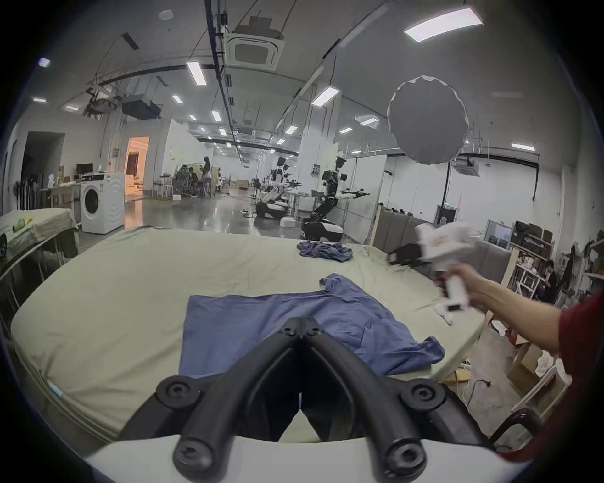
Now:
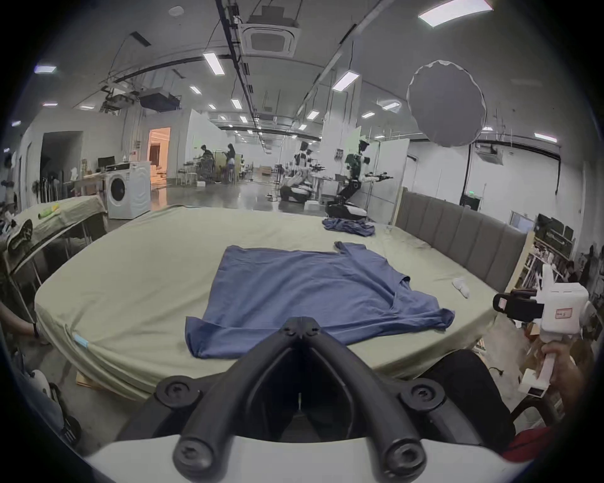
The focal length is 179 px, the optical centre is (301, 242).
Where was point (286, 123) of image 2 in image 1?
[265, 137]
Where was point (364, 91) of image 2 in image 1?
[343, 106]
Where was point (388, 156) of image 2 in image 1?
[364, 172]
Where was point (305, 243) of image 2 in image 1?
[279, 275]
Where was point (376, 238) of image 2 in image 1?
[354, 262]
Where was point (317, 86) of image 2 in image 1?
[297, 101]
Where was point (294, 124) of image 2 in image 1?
[273, 138]
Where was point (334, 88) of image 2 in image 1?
[314, 103]
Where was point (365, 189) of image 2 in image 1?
[341, 205]
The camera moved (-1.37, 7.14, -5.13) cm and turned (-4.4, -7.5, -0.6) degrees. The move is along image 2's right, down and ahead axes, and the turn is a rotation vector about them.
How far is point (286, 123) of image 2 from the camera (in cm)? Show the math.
In image 1: (265, 137)
Lens distortion: too large to triangulate
Depth by eye ≈ 699.3 cm
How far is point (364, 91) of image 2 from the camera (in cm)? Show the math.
In image 1: (343, 106)
Lens distortion: too large to triangulate
Depth by eye ≈ 540.7 cm
